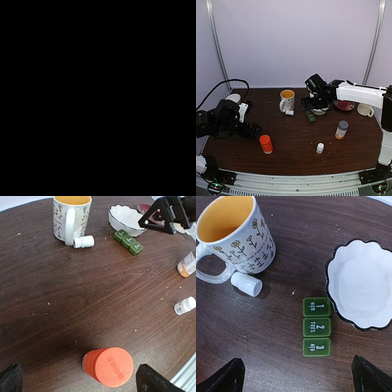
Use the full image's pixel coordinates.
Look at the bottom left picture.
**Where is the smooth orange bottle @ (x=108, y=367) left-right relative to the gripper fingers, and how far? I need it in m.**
0.034 m right

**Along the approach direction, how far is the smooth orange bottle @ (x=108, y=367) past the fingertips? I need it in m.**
0.045 m

